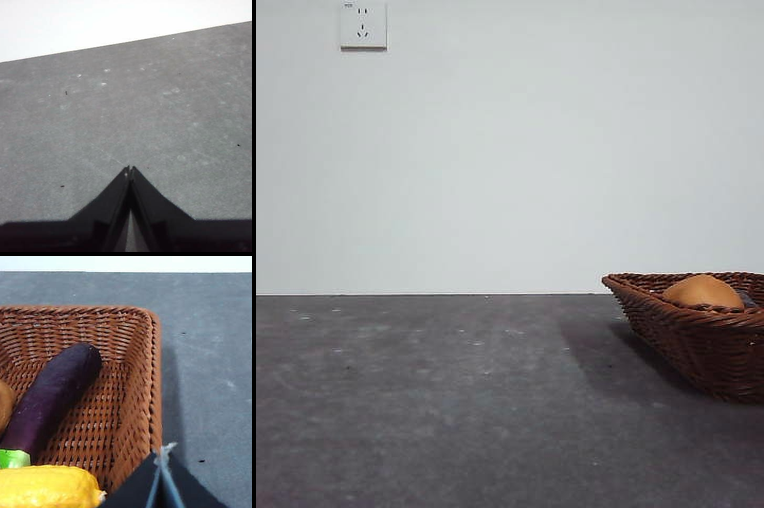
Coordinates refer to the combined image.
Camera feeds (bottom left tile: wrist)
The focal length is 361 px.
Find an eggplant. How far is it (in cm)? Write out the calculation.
Pixel: (50, 403)
Edges: (30, 386), (68, 412)
Span in the image = sqrt((68 - 30)^2 + (412 - 386)^2) = 46 px
Physical span ≈ 3.8 cm
Depth = focal length * physical span / span in the image = 361 * 3.8 / 46 = 29.8 cm
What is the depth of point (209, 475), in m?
0.280
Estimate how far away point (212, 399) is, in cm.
36.3
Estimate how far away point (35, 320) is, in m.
0.385
